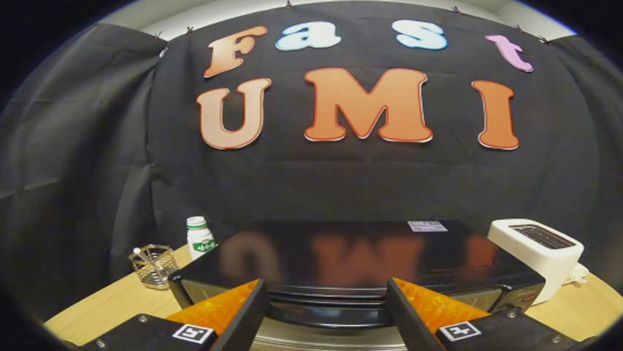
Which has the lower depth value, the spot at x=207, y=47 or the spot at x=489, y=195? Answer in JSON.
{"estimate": "spot at x=489, y=195"}

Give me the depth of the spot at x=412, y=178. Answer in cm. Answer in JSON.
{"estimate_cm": 65.5}

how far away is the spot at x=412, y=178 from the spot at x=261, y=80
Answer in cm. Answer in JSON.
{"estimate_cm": 60.2}

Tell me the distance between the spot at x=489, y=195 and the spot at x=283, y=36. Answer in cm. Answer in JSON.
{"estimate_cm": 92.3}

